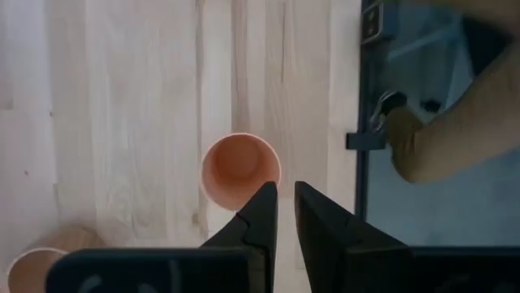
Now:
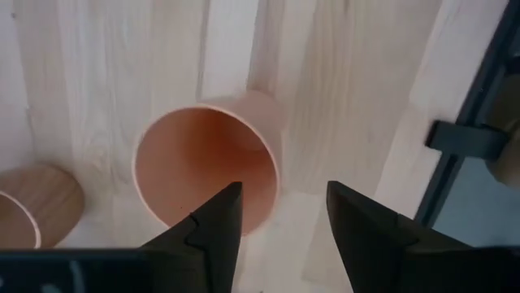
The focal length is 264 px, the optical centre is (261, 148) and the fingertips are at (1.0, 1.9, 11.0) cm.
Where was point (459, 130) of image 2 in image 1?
[360, 135]
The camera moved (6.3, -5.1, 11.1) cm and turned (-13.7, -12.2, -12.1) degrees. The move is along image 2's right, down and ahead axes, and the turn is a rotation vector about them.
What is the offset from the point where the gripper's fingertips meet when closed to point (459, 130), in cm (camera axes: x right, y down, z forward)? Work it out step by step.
In image 1: (360, 135)
Lens distortion: small
Corrected for the turn = (360, 135) rotated by (13.7, 12.2, 12.1) degrees = (443, 96)
Shift in y = 96 - 130 = -34 px
Pixels from centre = 96 - 148 = -52 px
Depth = (focal length × move down - pixels from centre × move ahead) / shift = (264 × (-5.1) - (-52) × 11.1) / (-34) = (-1346.4 - (-577.2)) / (-34) = -769.2 / (-34) = 22.6 cm
Right of the camera ≈ 17.1 cm
Down from the camera ≈ -1.6 cm
Offset = (right, down, depth) - fingertips = (17.1, -1.6, 22.6) - (1.0, 1.9, 11.0) = (16.1, -3.5, 11.6) cm
Between the fingers? no
